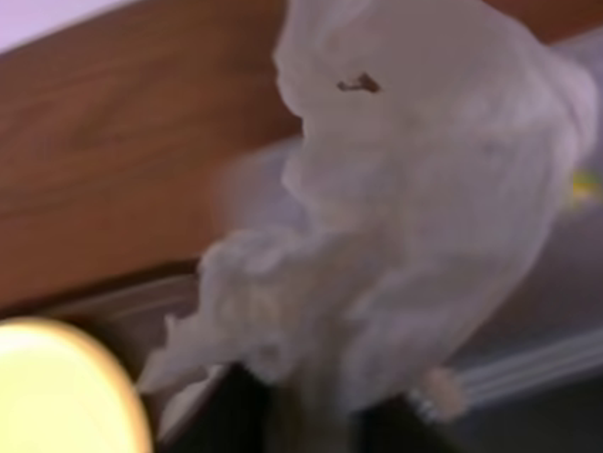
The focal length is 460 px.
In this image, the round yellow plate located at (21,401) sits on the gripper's left.
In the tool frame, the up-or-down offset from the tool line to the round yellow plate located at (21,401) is 17 cm down.
